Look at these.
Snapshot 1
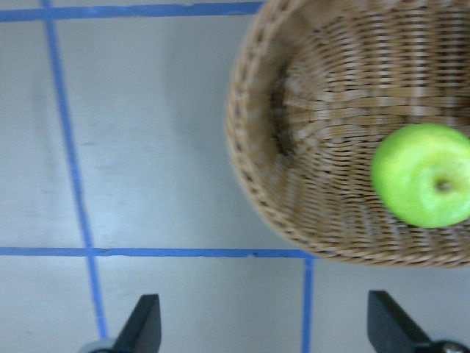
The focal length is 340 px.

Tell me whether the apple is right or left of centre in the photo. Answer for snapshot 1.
Right

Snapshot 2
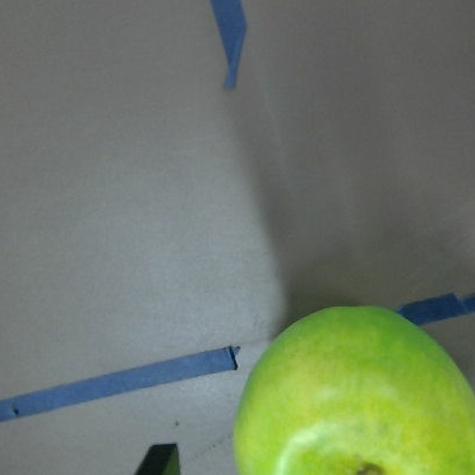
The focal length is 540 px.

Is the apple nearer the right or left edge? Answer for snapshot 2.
Right

